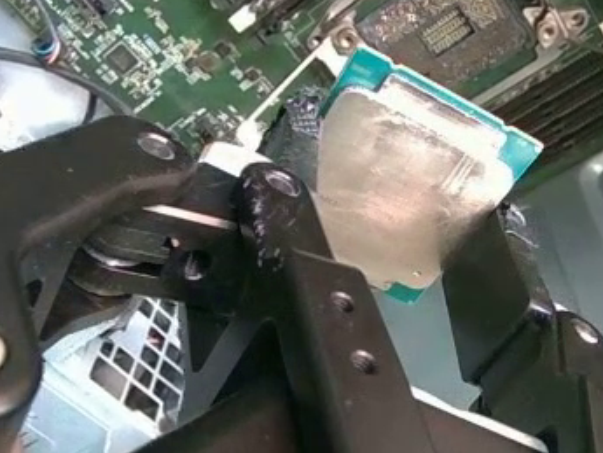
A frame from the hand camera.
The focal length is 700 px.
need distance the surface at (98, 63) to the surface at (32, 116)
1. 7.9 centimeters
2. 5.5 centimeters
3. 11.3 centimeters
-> 2
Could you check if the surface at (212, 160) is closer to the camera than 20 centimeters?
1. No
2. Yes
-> 2
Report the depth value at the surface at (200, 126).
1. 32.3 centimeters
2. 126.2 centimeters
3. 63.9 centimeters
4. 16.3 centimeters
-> 1
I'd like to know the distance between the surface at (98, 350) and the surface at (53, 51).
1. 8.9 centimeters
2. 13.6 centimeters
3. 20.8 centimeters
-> 2
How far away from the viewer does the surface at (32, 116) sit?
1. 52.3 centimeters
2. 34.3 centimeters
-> 2
